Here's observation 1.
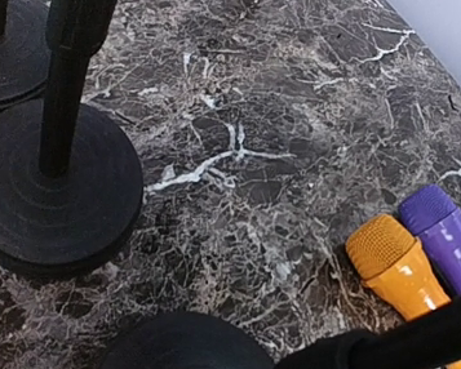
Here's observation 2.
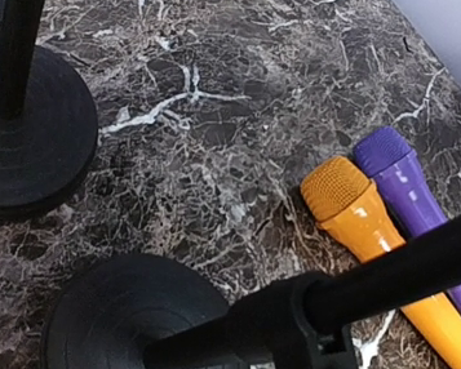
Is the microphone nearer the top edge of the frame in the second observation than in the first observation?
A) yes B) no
A
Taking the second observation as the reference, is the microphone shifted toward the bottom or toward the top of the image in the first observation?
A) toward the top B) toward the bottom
B
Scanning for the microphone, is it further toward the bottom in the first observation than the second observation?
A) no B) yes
B
